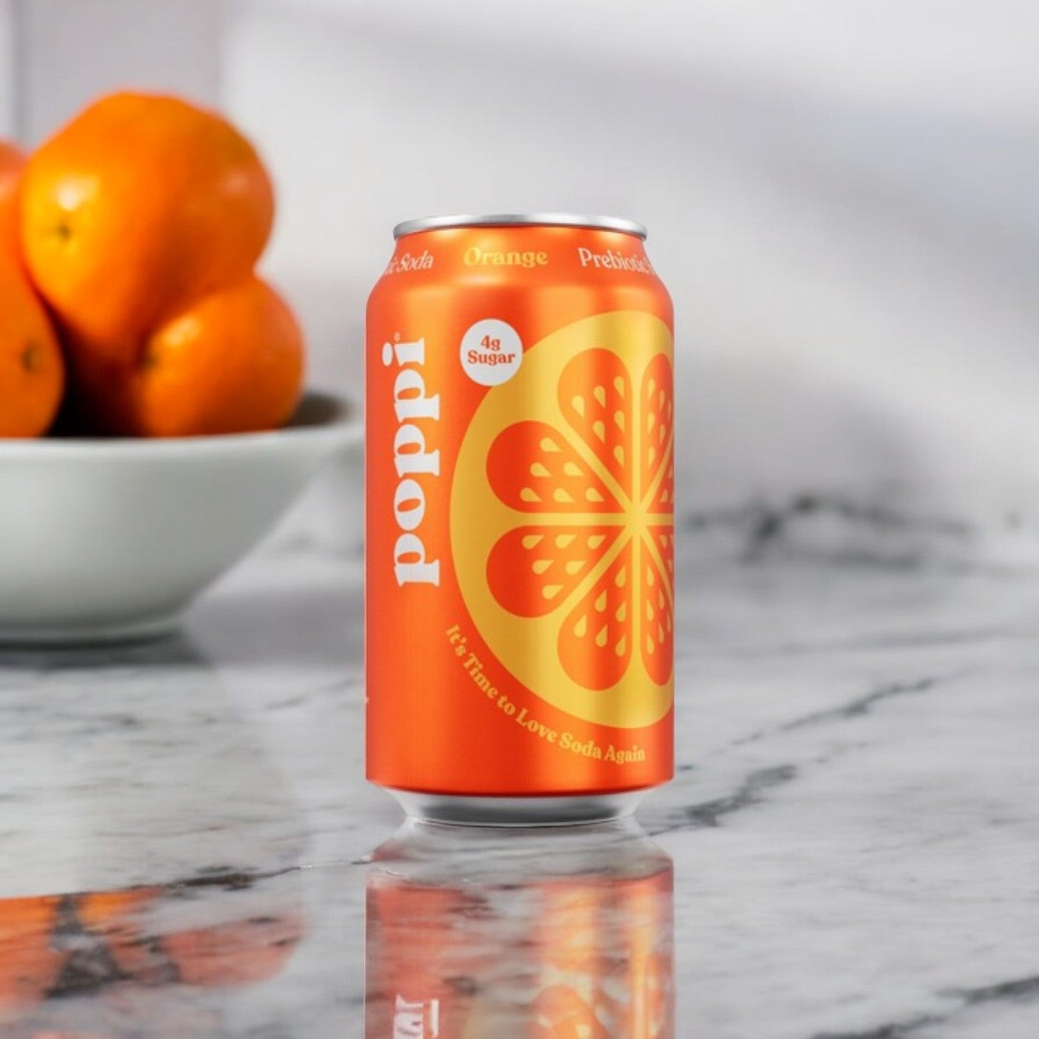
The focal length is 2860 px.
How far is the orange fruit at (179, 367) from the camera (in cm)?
80.6
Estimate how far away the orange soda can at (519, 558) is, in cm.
57.6
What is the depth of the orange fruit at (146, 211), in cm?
78.8
